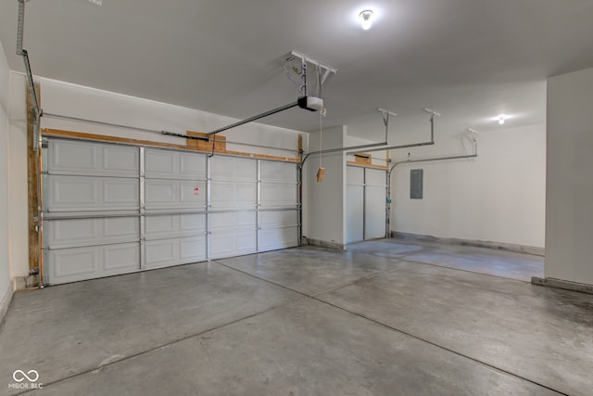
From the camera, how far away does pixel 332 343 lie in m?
2.53

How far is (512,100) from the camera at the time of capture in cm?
493

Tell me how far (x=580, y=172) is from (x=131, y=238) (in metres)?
6.82

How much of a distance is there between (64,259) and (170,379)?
334 centimetres

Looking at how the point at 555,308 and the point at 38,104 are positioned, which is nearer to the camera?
the point at 555,308

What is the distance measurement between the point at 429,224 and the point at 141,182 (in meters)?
7.74

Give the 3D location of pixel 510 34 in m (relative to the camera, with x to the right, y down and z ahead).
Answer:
(2.18, -1.67, 2.88)

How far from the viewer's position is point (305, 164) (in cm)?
754

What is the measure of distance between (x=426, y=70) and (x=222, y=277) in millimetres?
4250

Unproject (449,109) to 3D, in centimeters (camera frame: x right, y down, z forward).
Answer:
(298, -171, 547)

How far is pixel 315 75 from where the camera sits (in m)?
3.93

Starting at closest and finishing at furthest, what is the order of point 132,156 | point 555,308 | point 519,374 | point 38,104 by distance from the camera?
point 519,374 → point 555,308 → point 38,104 → point 132,156

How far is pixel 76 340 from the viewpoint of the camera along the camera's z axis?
2.57 m

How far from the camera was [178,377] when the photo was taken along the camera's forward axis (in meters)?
2.06

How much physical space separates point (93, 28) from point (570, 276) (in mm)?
6555

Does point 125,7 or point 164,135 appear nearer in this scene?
point 125,7

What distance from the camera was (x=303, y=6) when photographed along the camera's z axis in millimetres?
2451

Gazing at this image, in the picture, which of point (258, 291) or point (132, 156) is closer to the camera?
point (258, 291)

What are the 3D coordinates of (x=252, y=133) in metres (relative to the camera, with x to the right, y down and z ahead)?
(-1.00, -1.48, 6.41)

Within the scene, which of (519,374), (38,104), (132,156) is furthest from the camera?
(132,156)

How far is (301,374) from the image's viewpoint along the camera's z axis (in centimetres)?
210

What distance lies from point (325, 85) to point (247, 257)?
148 inches

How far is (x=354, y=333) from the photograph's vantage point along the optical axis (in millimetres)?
2717
